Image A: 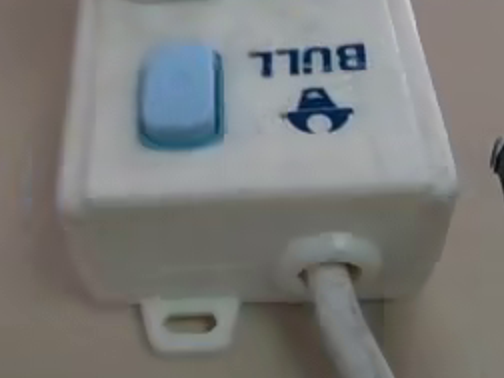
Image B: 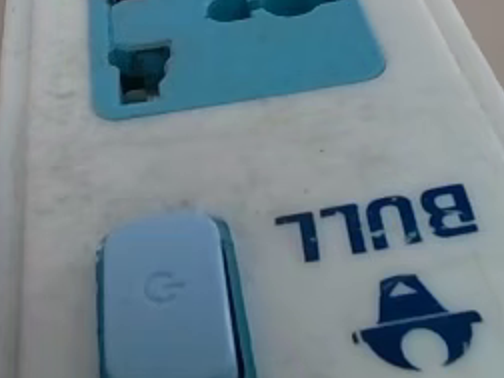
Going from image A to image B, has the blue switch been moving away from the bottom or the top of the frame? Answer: The top
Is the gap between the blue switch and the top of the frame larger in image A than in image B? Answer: No
